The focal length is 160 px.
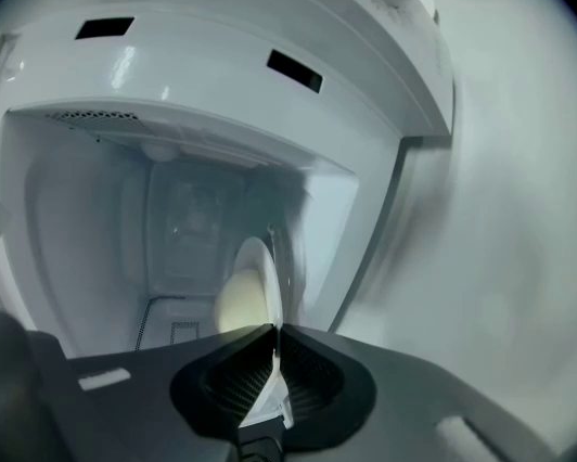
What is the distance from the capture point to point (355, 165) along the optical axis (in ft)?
0.267

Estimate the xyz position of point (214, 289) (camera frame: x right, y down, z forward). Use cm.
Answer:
(-17.1, 13.2, 34.0)

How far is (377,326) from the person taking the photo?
10.3cm

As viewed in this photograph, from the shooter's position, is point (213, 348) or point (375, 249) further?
point (375, 249)

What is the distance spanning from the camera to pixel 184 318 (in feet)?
0.900

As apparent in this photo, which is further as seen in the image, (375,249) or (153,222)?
(153,222)

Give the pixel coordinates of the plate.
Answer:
(254, 276)

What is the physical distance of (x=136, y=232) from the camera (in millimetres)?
221

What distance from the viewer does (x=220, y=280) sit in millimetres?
345

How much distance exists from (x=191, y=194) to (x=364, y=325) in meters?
0.331

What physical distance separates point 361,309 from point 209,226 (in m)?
0.303

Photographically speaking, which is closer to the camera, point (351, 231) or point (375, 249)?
point (351, 231)

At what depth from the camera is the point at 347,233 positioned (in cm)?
9.5

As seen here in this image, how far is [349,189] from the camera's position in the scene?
0.090 metres

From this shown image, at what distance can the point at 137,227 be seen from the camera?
223 millimetres

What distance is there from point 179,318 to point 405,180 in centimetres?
40.9

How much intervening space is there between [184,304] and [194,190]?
240mm

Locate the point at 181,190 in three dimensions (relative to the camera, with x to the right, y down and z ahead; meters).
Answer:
(-0.198, -0.079, 0.271)
